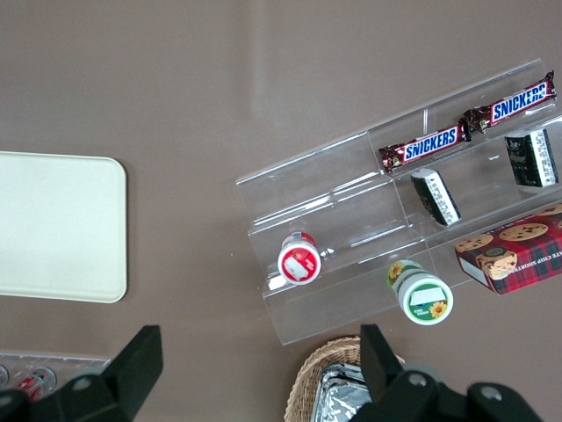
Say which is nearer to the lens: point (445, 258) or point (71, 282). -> Point (445, 258) sits closer.
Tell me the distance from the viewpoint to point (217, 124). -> Somewhere near 22.0 in.
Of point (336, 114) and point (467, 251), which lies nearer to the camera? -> point (467, 251)
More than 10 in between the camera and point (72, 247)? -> yep
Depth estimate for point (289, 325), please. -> I'd estimate 19.5 in.
